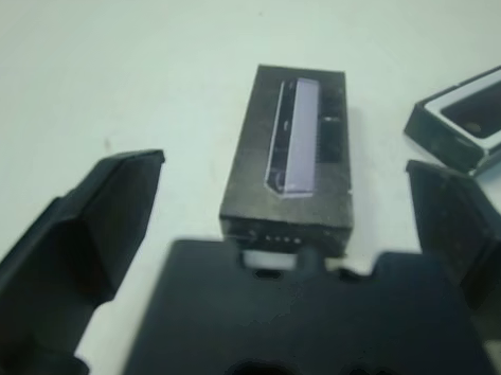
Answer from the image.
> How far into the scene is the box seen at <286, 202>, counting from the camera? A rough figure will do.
around 12 centimeters
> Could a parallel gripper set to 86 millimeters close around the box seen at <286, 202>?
yes
